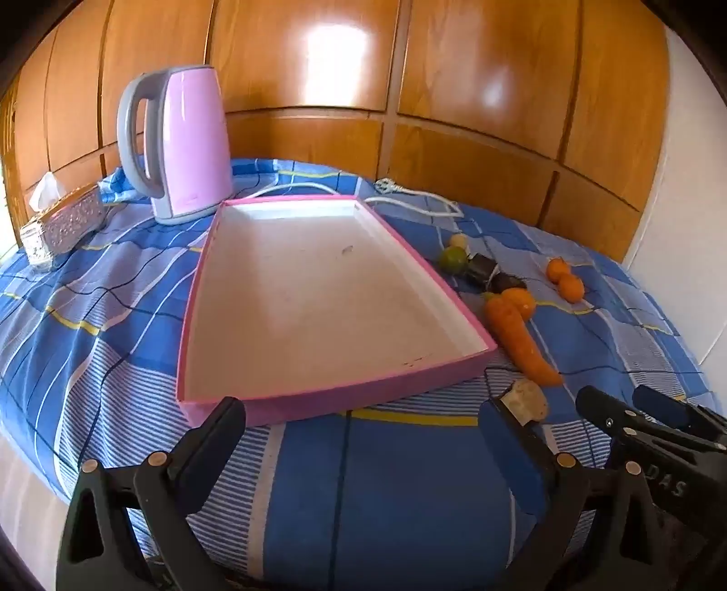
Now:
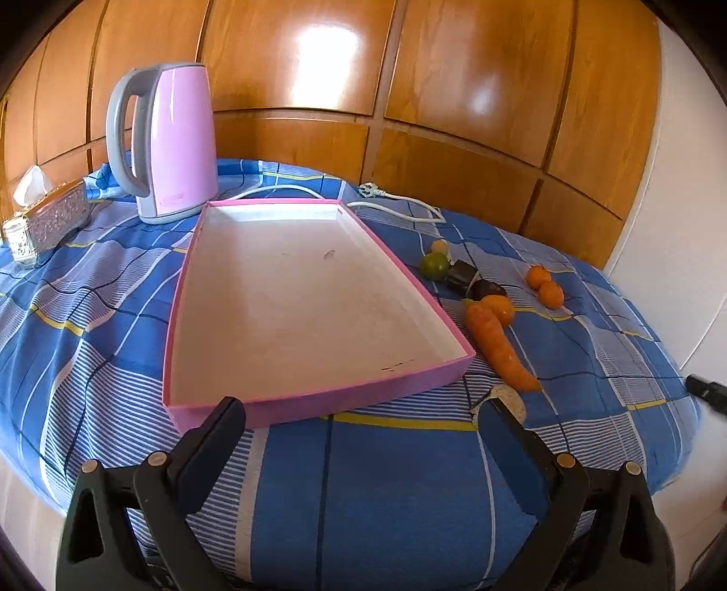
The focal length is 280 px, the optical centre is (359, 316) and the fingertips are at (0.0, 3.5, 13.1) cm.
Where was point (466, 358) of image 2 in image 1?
[487, 352]
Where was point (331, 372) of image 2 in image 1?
[349, 367]
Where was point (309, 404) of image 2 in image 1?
[325, 399]
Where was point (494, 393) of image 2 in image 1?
[515, 388]
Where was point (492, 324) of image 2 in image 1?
[513, 317]
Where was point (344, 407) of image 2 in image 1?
[363, 403]
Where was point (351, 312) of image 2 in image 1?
[369, 307]
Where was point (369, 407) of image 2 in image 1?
[388, 403]
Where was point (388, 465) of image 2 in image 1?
[406, 463]
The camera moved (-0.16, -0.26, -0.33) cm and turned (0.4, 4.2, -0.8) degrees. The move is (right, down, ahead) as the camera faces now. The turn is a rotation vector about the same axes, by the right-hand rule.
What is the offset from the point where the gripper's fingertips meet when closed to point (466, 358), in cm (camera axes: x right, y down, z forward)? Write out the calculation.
In image 1: (487, 352)
Lens distortion: small
With the camera's turn undone = (487, 352) rotated by (-0.4, -4.2, 0.8) degrees = (463, 354)
Disparity in y = 354 − 358 = -4 px, too small to triangulate
Depth ≈ 17.0 cm
Right of the camera ≈ 6.9 cm
Down from the camera ≈ 2.8 cm
Offset = (right, down, depth) − fingertips = (6.9, 2.8, 17.0) − (0.0, 3.5, 13.1) = (6.9, -0.7, 3.9) cm
Would closing now pinch that exact spot? no
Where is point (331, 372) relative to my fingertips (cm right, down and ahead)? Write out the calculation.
In image 1: (349, 367)
Lens distortion: small
With the camera's turn undone = (349, 367) rotated by (-0.4, -4.2, 0.8) degrees = (328, 369)
Disparity in x = 328 − 331 = -3 px, too small to triangulate
Depth ≈ 17.9 cm
Right of the camera = (x − centre x) × depth / focal length = (331 − 359) × 17.9 / 280 = -1.8 cm
Down from the camera = (y − centre y) × depth / focal length = (372 − 316) × 17.9 / 280 = 3.6 cm
Offset = (right, down, depth) − fingertips = (-1.8, 3.6, 17.9) − (0.0, 3.5, 13.1) = (-1.8, 0.1, 4.8) cm
Would closing now pinch that exact spot? no
